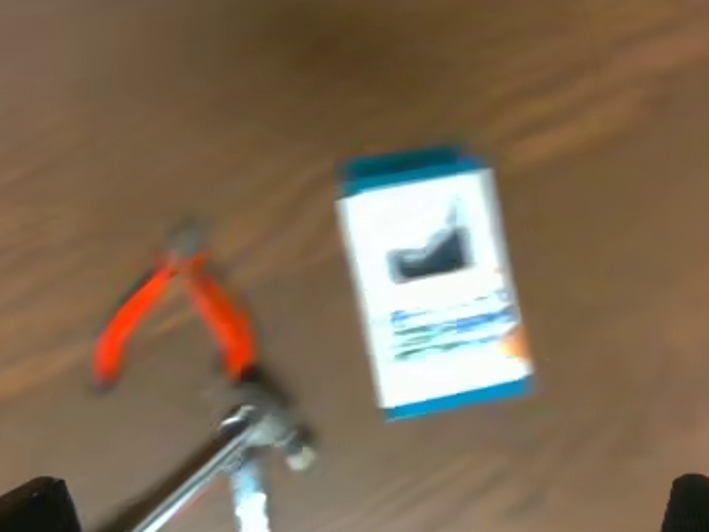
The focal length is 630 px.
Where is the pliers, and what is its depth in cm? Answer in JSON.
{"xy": [182, 263], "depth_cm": 35.1}
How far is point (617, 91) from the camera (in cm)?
38.3
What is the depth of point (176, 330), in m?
0.347
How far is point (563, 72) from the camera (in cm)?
38.2
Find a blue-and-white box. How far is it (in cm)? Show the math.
Location: (417, 203)
Endpoints: (407, 153), (458, 406)
Size in pixels = √((458 − 407)² + (406 − 153)²) = 258 px
Physical size ≈ 14.9 cm
Depth = focal length × physical size / size in pixels = 630 × 14.9 / 258 = 36.4 cm
